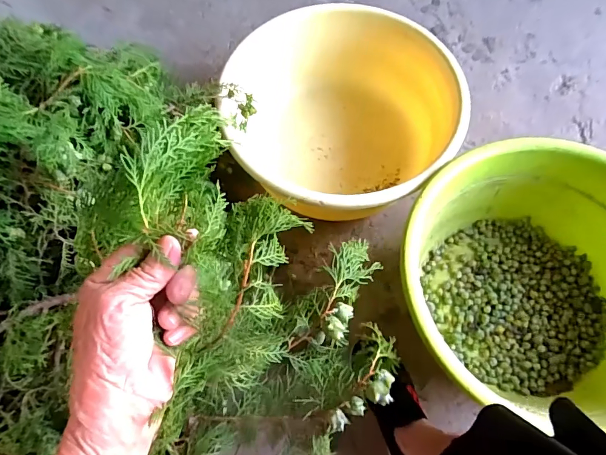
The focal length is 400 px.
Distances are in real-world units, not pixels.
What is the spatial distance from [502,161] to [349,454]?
0.553 metres

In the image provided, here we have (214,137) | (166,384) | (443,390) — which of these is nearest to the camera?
(166,384)

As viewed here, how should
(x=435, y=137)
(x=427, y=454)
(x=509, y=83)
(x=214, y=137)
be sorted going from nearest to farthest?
(x=214, y=137)
(x=427, y=454)
(x=435, y=137)
(x=509, y=83)

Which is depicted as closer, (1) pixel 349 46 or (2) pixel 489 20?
(1) pixel 349 46

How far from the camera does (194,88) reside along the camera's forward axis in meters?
0.701

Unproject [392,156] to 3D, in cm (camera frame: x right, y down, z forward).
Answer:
(19.7, -15.4, 88.0)

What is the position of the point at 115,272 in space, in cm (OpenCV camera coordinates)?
(-11.7, 2.8, 24.8)

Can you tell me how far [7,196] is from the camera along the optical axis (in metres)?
0.483

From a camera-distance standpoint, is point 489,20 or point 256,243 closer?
point 256,243

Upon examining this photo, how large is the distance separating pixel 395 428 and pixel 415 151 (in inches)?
21.20

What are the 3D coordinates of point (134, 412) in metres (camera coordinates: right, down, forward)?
(-0.100, 0.110, 0.232)

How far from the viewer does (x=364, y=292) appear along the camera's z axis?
2.531 feet

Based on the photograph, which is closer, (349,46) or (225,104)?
(225,104)

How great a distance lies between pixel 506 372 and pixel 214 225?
636 millimetres

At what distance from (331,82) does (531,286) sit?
572 mm

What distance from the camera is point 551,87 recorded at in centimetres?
95.2

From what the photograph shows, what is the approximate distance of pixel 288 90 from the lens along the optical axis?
0.875 meters

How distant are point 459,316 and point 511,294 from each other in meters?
0.105

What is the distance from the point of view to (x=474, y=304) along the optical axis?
2.396 feet

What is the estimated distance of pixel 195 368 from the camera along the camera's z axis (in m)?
0.273

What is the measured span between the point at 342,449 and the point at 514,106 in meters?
0.826

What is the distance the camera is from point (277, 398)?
0.322 meters

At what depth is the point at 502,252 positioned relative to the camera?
772mm
